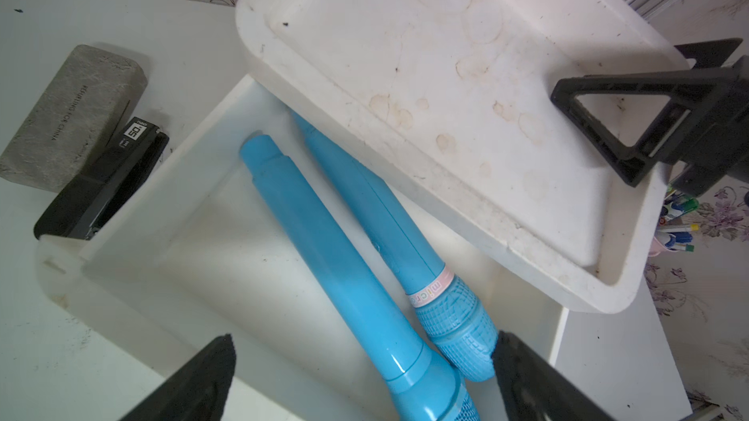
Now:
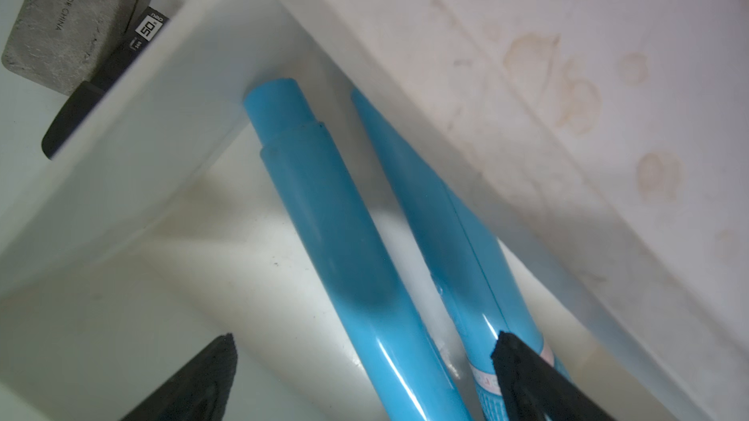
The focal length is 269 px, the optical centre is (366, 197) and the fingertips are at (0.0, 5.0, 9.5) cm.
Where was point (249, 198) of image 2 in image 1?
[243, 213]
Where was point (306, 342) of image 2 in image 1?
[293, 316]
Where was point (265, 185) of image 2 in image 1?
[256, 201]
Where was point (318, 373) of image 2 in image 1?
[306, 341]
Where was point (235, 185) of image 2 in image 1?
[234, 204]
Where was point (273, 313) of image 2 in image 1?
[265, 298]
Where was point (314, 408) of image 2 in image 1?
[306, 371]
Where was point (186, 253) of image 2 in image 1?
[197, 262]
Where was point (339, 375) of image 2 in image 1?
[323, 339]
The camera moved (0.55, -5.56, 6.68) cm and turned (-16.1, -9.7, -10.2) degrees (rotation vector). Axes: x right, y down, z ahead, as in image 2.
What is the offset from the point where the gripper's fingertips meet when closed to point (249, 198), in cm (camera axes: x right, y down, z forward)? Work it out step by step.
In image 1: (243, 213)
Lens distortion: small
With the camera's turn undone = (243, 213) rotated by (16.1, 9.7, 10.2) degrees = (297, 120)
Shift in y = 120 - 198 = -78 px
Pixels from centre = 120 - 197 = -77 px
Depth = (focal length × move down - pixels from centre × move ahead) / shift = (269 × (-5.56) - (-77) × 6.68) / (-78) = (-1495.64 - (-514.36)) / (-78) = -981.28 / (-78) = 12.6 cm
Right of the camera = (x - centre x) × depth / focal length = (249 - 366) × 12.6 / 269 = -5.5 cm
Down from the camera = (y - centre y) × depth / focal length = (198 - 197) × 12.6 / 269 = 0.0 cm
From the fingertips = (right, down, depth) - fingertips = (-5.5, 0.0, 12.6) - (0.0, 5.0, 9.5) = (-5.5, -5.0, 3.1) cm
Between the fingers? no
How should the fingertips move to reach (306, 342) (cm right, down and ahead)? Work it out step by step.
In image 1: (293, 316)
Lens distortion: small
With the camera's turn undone = (293, 316) rotated by (16.1, 9.7, 10.2) degrees = (332, 222)
Shift in y = 222 - 342 = -120 px
Pixels from centre = 222 - 197 = 25 px
Depth = (focal length × move down - pixels from centre × move ahead) / shift = (269 × (-5.56) - 25 × 6.68) / (-120) = (-1495.64 - 167) / (-120) = -1662.64 / (-120) = 13.9 cm
Right of the camera ≈ -3.1 cm
Down from the camera ≈ 7.0 cm
From the fingertips = (right, down, depth) - fingertips = (-3.1, 7.0, 13.9) - (0.0, 5.0, 9.5) = (-3.1, 2.0, 4.4) cm
Between the fingers? no
